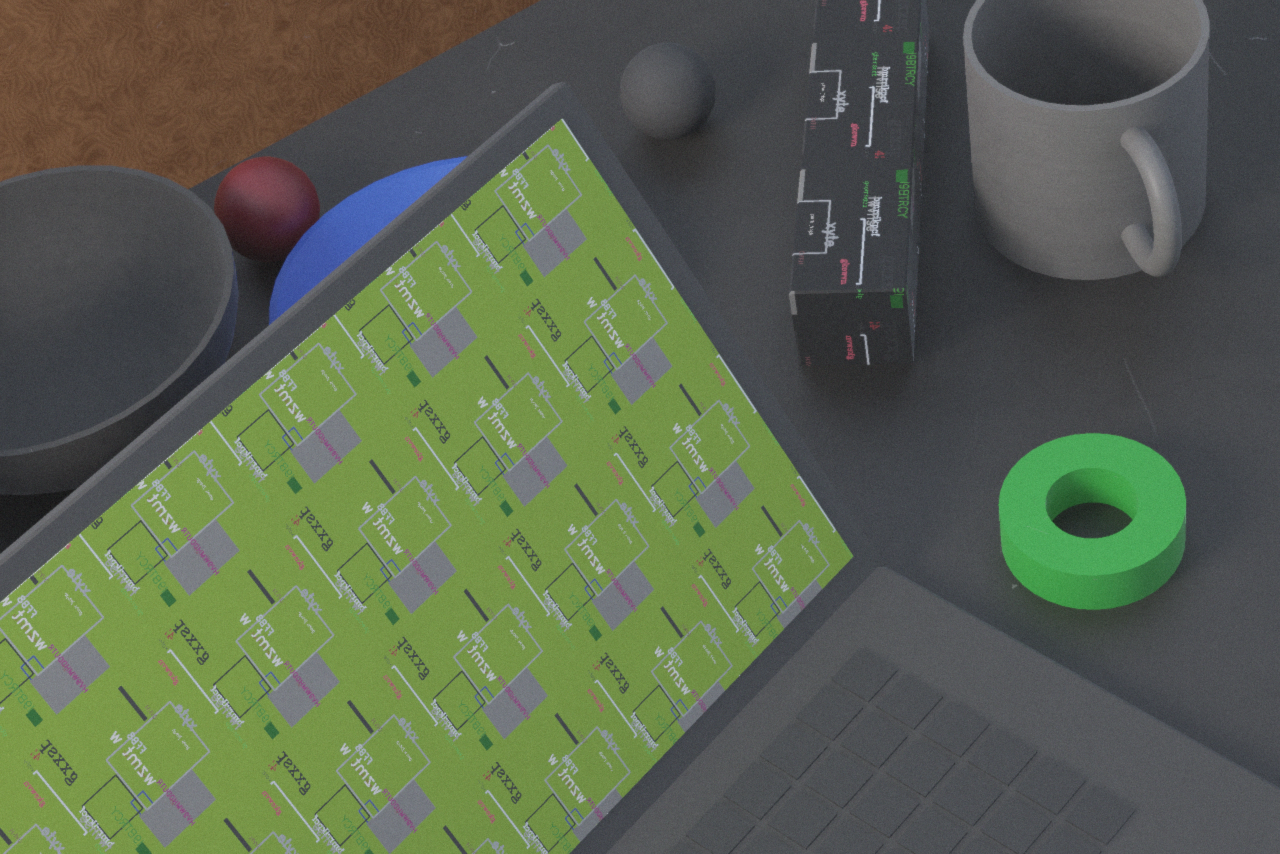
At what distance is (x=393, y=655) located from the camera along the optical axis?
808mm

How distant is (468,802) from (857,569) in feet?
0.555

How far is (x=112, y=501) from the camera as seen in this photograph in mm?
760

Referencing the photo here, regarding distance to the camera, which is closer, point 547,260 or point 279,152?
point 547,260

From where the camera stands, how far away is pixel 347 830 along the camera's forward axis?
0.798 meters

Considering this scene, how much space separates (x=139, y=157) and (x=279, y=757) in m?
0.728

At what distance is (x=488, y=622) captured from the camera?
0.826 meters

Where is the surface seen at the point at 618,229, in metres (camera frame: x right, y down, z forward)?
(-0.007, -0.065, 0.855)

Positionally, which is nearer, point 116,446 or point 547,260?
point 547,260

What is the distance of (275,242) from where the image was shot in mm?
1052

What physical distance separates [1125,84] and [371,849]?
449mm

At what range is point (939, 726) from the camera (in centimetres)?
86.1

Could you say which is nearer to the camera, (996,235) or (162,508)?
(162,508)

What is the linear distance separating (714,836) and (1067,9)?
36.8cm

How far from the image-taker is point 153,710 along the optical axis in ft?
2.510

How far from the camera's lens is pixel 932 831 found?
2.738 feet

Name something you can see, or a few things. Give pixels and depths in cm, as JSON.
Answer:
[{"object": "mug", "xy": [1088, 158], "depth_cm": 95.6}]

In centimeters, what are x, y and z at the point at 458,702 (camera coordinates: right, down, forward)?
(-5.7, 8.6, 82.0)
